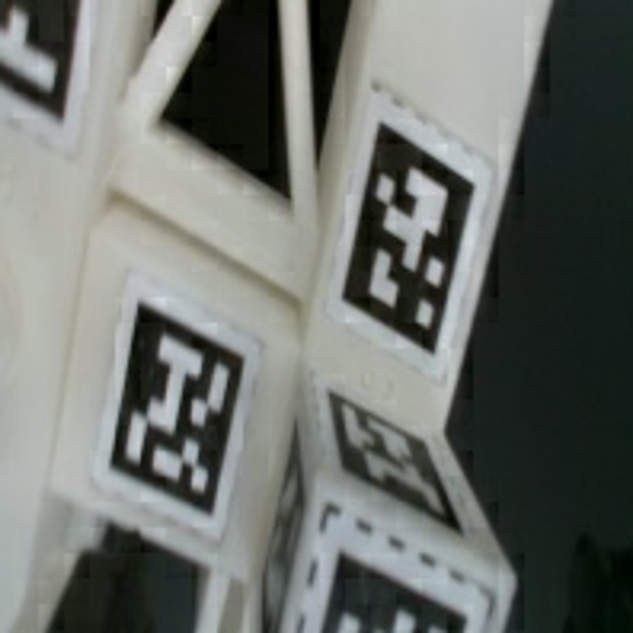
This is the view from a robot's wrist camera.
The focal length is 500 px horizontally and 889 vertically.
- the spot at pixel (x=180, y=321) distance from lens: 9 cm
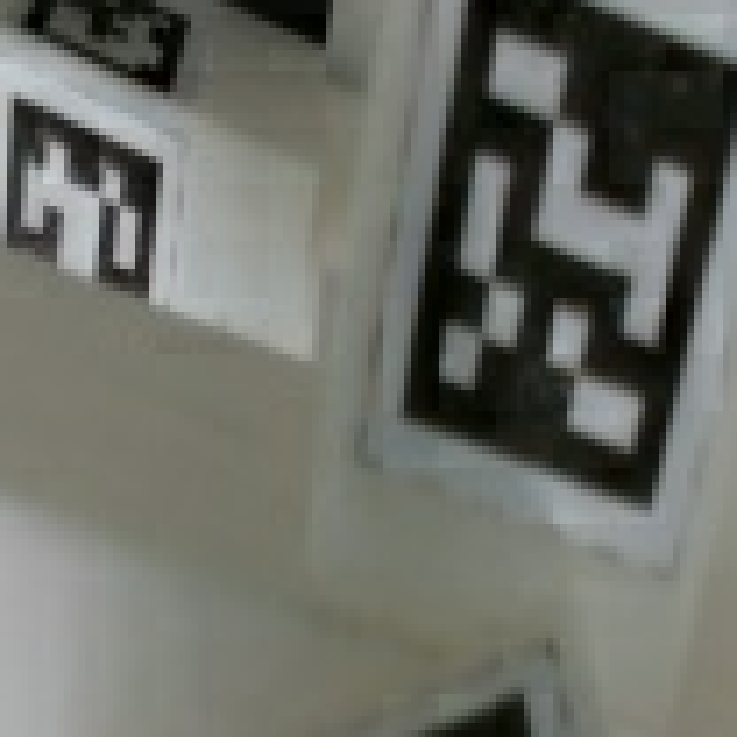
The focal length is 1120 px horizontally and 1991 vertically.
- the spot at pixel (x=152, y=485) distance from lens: 9 cm
